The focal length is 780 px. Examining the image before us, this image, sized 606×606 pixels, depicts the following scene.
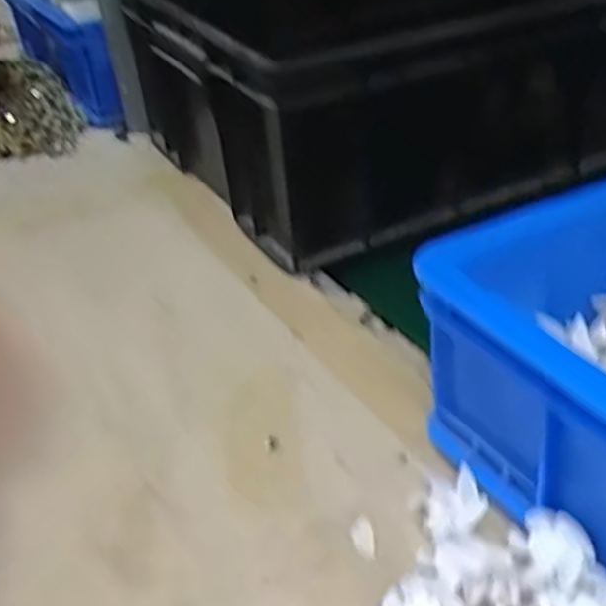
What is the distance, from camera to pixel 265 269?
626 mm

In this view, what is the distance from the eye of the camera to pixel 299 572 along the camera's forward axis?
1.295ft

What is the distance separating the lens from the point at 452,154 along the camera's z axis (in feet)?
2.020

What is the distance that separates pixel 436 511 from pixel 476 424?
0.052m

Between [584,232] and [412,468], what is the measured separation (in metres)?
0.171

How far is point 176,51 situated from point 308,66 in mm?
184

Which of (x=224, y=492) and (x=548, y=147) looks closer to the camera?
(x=224, y=492)

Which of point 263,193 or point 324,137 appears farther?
point 263,193

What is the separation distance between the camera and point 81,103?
0.907m

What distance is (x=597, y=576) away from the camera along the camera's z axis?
1.175 feet

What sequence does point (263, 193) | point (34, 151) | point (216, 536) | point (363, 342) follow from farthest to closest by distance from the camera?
point (34, 151)
point (263, 193)
point (363, 342)
point (216, 536)

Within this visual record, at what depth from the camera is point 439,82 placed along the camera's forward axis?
1.887 ft

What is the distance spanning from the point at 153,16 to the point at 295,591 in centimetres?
50.6

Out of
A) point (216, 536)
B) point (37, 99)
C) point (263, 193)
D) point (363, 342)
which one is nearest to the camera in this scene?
point (216, 536)

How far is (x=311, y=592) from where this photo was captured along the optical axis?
15.21 inches

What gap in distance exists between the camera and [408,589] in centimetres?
36.0

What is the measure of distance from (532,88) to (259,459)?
0.390m

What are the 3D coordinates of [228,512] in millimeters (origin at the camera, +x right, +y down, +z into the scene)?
(-39, 111, 422)

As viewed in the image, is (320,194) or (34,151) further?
(34,151)

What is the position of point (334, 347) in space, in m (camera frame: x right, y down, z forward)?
(0.022, 0.031, 0.542)

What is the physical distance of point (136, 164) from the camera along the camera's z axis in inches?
32.46

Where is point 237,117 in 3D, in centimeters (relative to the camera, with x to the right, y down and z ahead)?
(-5.1, -14.5, 61.3)

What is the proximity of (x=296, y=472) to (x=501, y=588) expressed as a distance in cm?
13.4
